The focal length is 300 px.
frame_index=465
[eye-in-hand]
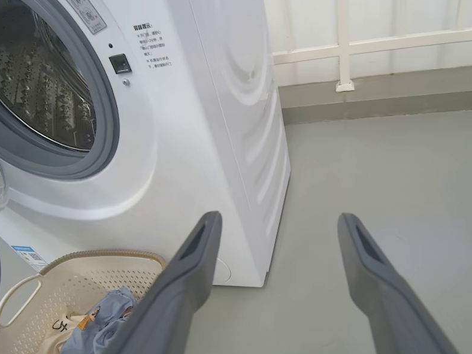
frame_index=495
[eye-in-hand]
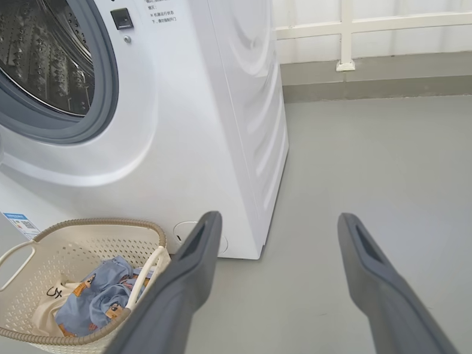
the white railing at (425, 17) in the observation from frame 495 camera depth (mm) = 902
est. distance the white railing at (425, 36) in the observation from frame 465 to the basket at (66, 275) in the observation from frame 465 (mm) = 1222
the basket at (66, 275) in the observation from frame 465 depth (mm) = 617
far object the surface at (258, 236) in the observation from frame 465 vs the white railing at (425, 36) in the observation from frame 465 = white railing at (425, 36) in the observation from frame 465
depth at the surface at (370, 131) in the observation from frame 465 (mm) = 943
